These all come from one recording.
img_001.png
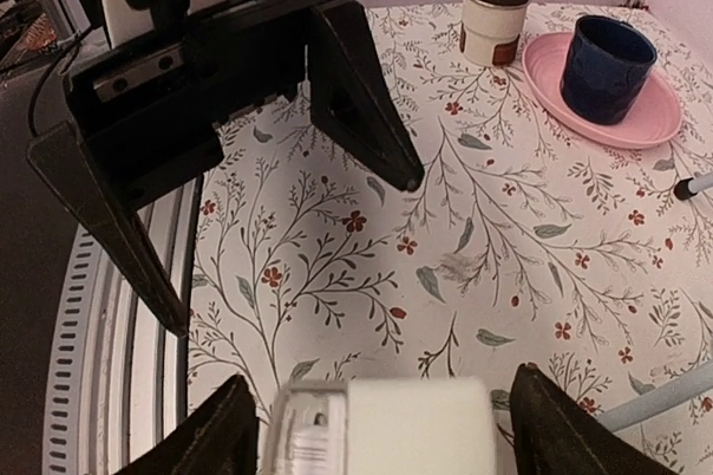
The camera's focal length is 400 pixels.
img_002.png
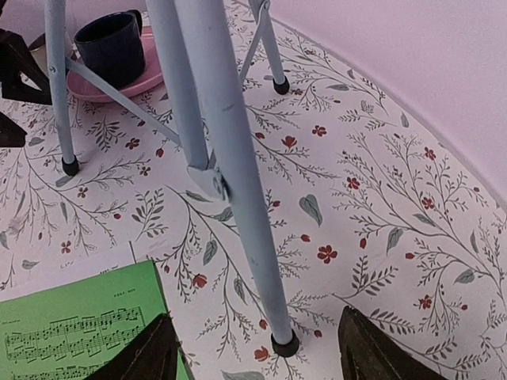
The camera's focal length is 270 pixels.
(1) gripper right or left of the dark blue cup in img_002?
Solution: Right
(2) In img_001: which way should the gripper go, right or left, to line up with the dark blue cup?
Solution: Right
